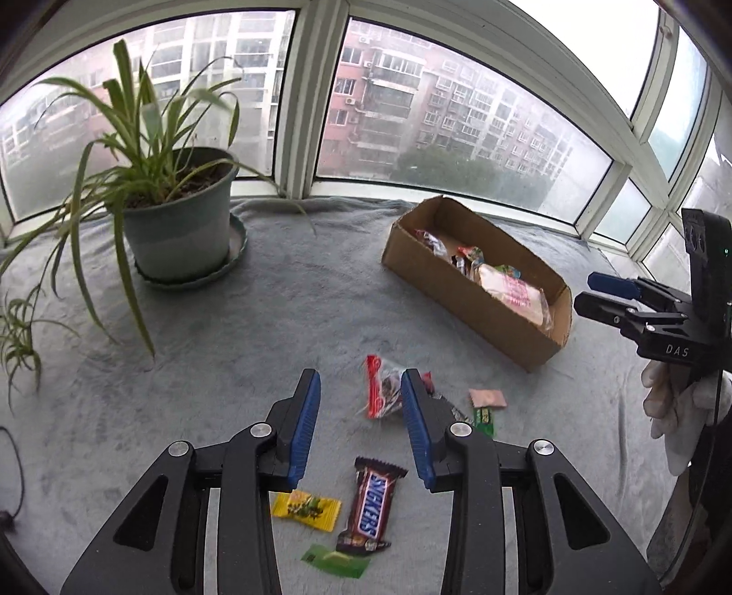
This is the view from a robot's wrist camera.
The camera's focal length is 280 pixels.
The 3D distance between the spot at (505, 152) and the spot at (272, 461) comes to 25 inches.
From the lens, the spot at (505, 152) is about 19 inches away.
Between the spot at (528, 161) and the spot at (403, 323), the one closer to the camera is the spot at (403, 323).
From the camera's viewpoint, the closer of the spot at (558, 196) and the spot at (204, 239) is the spot at (204, 239).
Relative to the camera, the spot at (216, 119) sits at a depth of 12 inches.
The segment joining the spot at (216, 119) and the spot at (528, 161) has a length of 25 inches.
